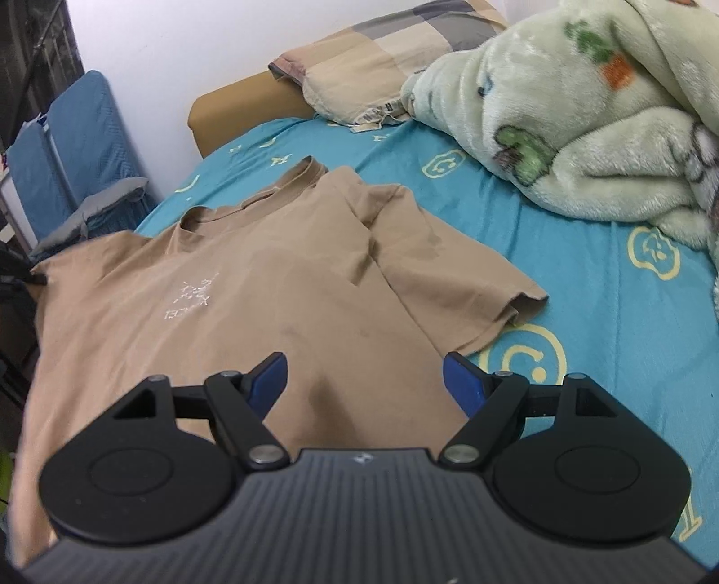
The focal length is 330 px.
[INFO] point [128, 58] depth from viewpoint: 30.7 in.
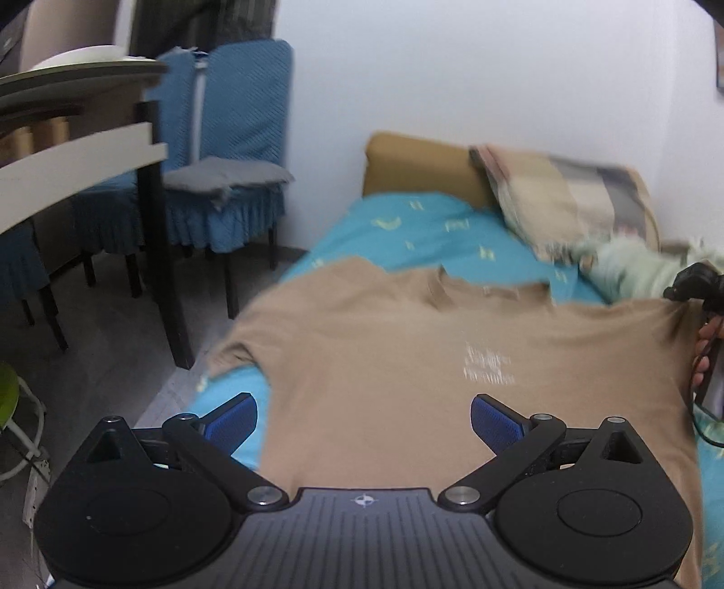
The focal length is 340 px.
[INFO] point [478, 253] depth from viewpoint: 26.6 in.
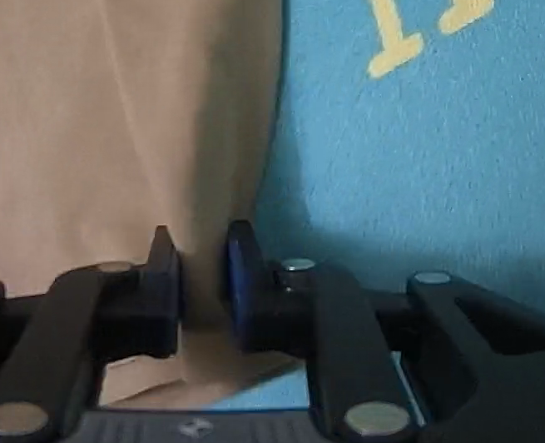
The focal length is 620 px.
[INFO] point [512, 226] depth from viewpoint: 6.1 in.
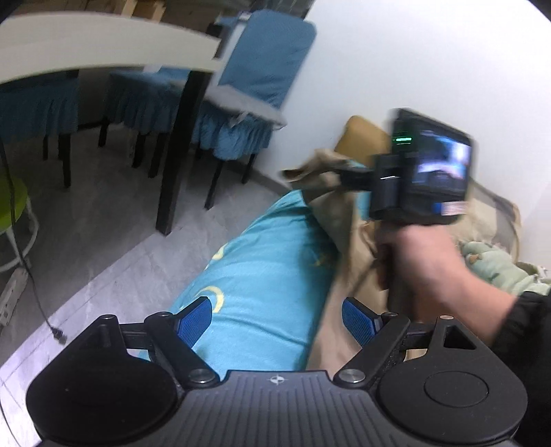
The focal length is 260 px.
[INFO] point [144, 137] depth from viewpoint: 40.1 in.
